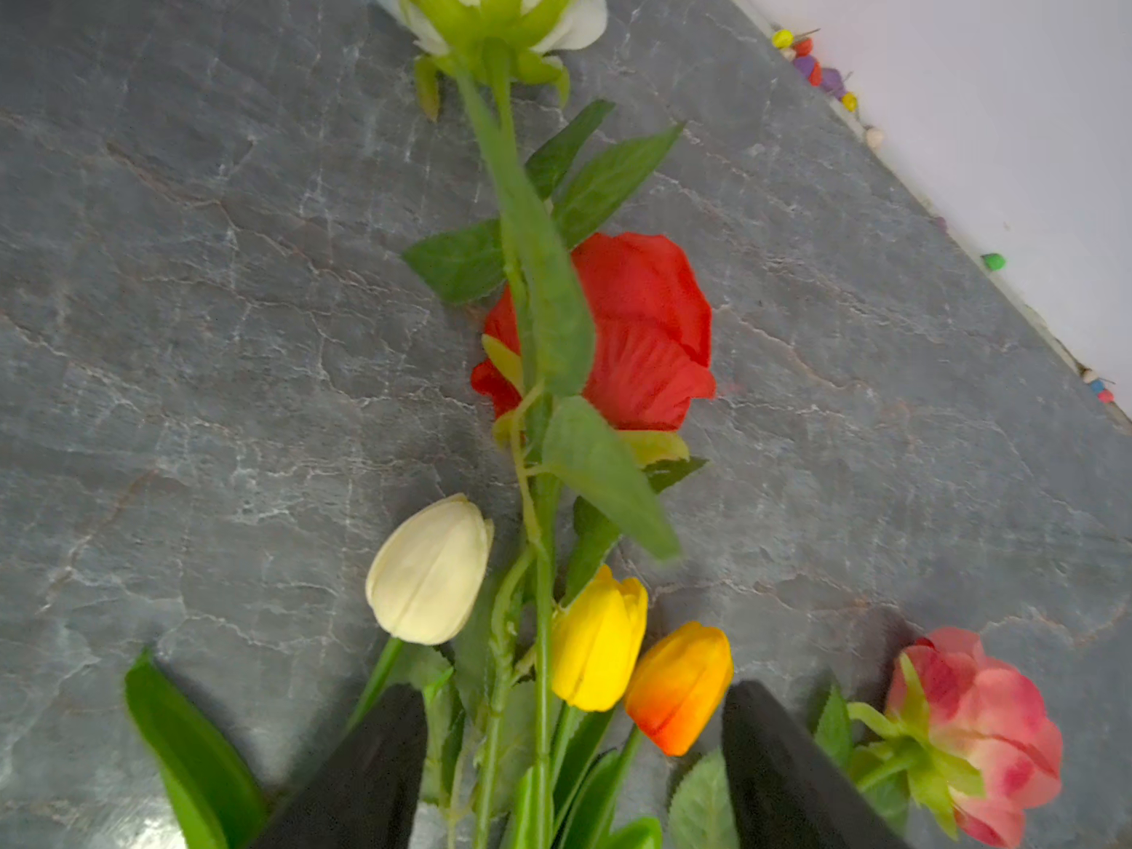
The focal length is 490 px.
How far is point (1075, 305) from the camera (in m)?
0.329
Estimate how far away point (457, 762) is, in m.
0.158
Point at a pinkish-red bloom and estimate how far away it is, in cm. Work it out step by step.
Position in the image: (990, 722)
Edges: (944, 749), (1047, 716)
Span in the image = √((1047 - 944)² + (749 - 716)²) = 108 px
Real span ≈ 4.5 cm
Distance from the camera = focal length × real span / span in the image = 490 × 4.5 / 108 = 20.4 cm
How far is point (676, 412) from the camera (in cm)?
16.6
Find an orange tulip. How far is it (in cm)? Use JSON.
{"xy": [684, 674], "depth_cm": 18.1}
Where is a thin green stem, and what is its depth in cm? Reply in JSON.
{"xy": [388, 656], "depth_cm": 15.7}
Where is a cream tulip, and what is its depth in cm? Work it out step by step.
Position in the image: (432, 559)
Edges: (381, 547), (480, 585)
Span in the image = √((480 - 381)² + (585 - 547)²) = 106 px
Real span ≈ 3.2 cm
Distance from the camera = focal length × real span / span in the image = 490 × 3.2 / 106 = 14.8 cm
